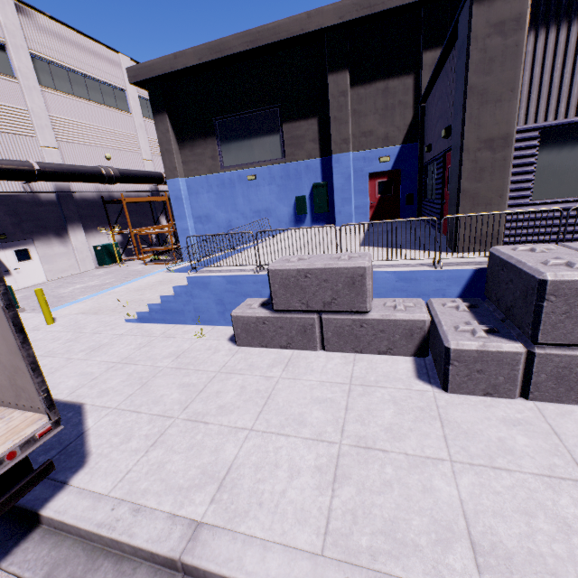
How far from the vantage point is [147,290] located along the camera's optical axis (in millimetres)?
12609

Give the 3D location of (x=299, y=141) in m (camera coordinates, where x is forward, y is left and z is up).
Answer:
(15.05, -0.54, 7.69)

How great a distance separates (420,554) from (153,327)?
25.0 ft

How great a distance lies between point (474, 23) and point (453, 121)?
5.64ft

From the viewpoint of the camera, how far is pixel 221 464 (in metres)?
3.56

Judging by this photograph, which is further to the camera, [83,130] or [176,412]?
[83,130]

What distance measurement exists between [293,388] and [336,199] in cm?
1213

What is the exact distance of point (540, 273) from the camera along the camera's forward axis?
3.66m

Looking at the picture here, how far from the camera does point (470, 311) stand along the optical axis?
5.08 metres

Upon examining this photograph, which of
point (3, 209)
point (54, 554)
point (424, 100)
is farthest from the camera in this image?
point (3, 209)

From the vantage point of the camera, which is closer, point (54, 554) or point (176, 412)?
point (54, 554)

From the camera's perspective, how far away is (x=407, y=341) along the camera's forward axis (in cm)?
532

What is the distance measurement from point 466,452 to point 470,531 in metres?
0.93

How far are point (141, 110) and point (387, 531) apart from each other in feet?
98.6

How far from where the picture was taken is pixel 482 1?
17.9 ft

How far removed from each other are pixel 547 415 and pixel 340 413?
2655 mm

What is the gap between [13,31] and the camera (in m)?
15.5

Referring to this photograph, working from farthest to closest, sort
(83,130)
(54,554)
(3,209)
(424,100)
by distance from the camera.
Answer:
1. (83,130)
2. (3,209)
3. (424,100)
4. (54,554)

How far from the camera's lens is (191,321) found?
7973mm

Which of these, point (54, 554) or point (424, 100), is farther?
point (424, 100)

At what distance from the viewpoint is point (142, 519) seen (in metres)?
2.99

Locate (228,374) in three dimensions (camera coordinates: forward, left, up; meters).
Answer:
(5.46, 1.13, -1.61)

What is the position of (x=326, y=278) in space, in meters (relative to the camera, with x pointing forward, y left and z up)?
(5.40, -0.70, 0.19)
